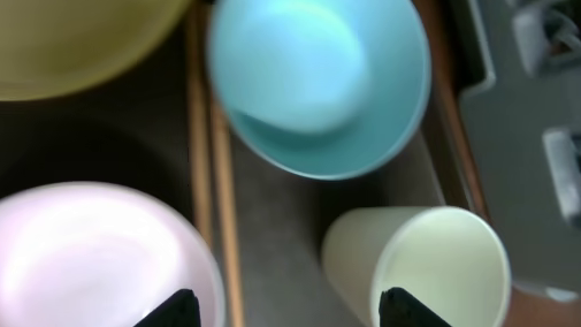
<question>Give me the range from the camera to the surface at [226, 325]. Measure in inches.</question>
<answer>8.8 in</answer>
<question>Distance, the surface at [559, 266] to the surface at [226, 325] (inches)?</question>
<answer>8.8 in</answer>
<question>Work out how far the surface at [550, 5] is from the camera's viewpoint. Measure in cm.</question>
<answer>20.5 cm</answer>
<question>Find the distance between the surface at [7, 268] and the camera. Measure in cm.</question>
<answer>17.9 cm</answer>
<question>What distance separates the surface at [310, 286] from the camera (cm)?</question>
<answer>24.0 cm</answer>
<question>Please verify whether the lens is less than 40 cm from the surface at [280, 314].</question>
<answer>yes</answer>
